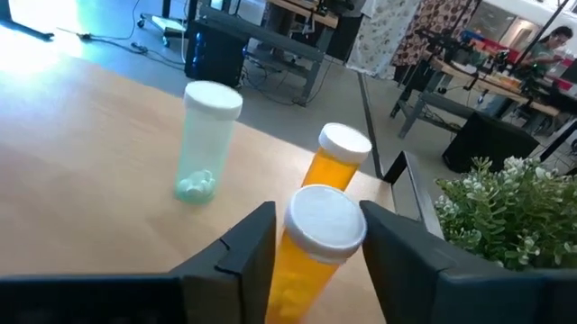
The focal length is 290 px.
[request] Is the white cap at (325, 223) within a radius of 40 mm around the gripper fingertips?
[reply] Yes.
